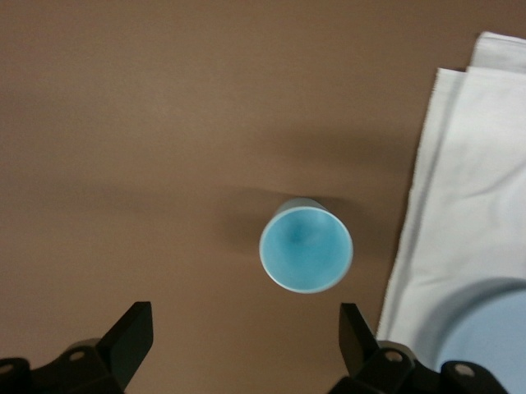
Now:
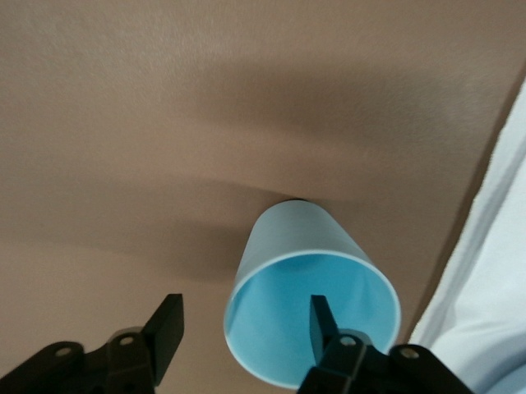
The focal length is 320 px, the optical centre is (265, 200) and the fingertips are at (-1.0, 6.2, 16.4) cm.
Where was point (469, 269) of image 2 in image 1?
[416, 240]
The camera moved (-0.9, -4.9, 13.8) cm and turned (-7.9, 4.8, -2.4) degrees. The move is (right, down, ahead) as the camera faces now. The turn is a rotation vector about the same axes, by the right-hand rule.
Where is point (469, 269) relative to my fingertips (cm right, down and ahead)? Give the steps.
Match in image 1: (416, 240)
Lens distortion: small
With the camera's turn undone = (416, 240) rotated by (7.9, -4.8, 2.4) degrees = (382, 201)
Parallax in x = 382 - 469 = -87 px
Pixels from centre = 382 - 265 = 117 px
Depth = (focal length · move right - pixels from centre · move ahead) / parallax = (320 · (-0.9) - 117 · 13.8) / (-87) = (-288 - 1614.6) / (-87) = -1902.6 / (-87) = 21.9 cm
Right of the camera ≈ 14.2 cm
Down from the camera ≈ 4.8 cm
From the fingertips = (right, down, depth) - fingertips = (14.2, 4.8, 21.9) - (-1.0, 6.2, 16.4) = (15.2, -1.4, 5.5) cm
Is that point where the fingertips would close? no
